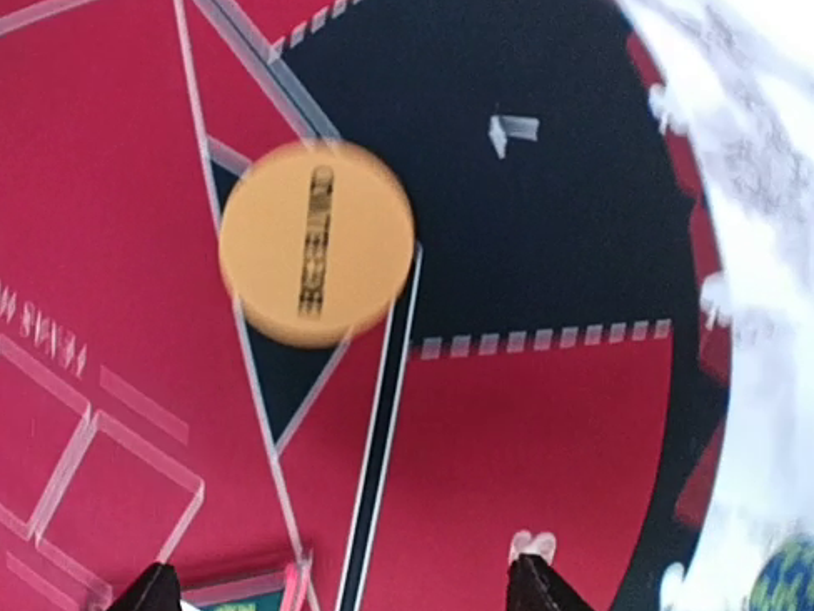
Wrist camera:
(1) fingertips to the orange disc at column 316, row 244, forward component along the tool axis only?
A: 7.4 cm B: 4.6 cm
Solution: A: 7.4 cm
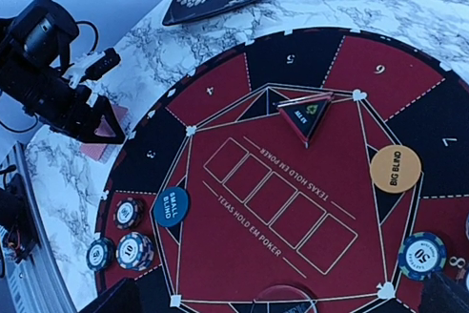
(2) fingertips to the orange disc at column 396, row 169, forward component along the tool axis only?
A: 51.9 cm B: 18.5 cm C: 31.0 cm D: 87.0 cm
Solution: B: 18.5 cm
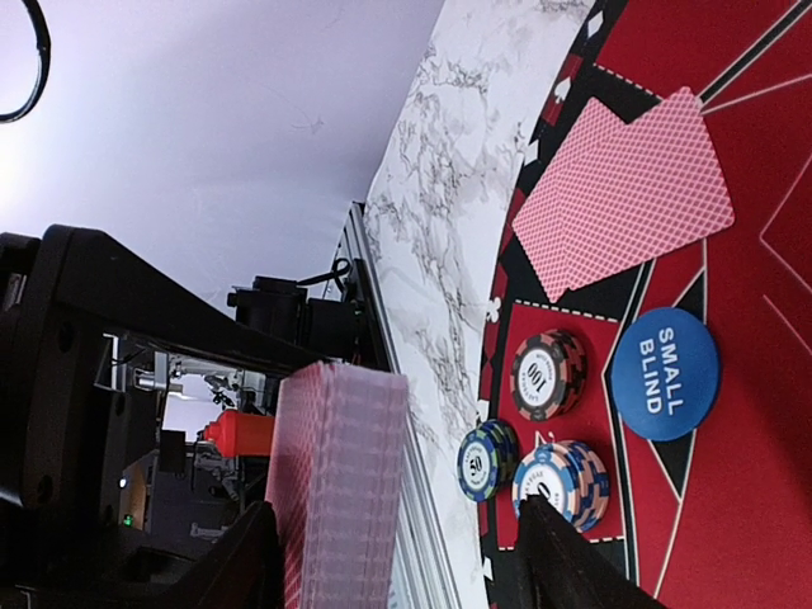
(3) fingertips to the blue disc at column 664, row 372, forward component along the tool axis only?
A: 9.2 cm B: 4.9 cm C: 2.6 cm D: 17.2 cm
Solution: B: 4.9 cm
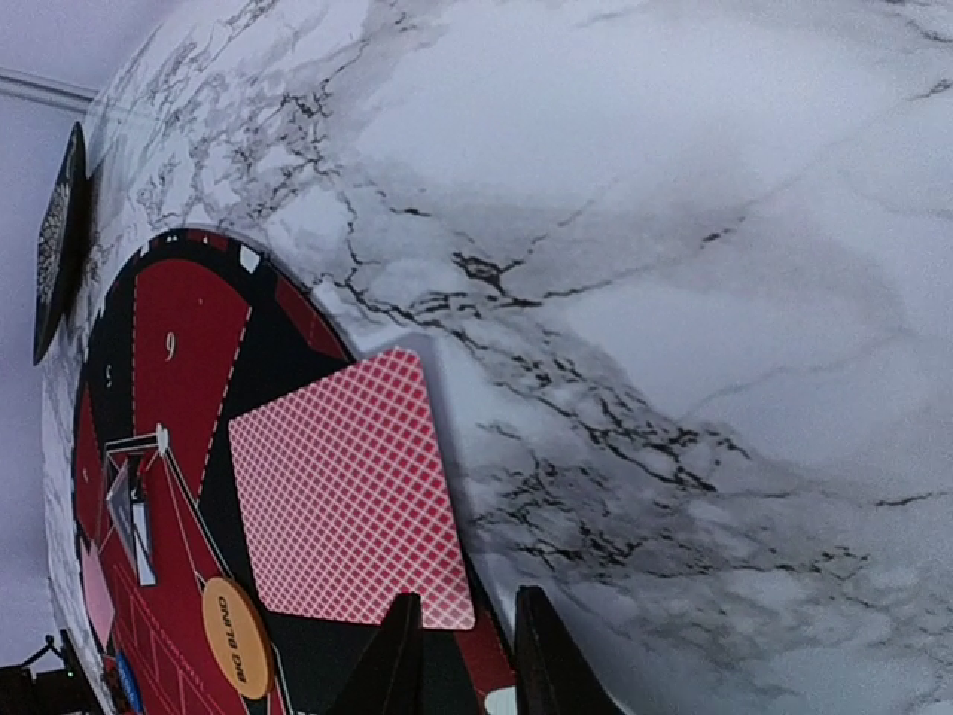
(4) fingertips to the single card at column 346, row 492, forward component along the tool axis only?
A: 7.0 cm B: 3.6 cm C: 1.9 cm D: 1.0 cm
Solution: B: 3.6 cm
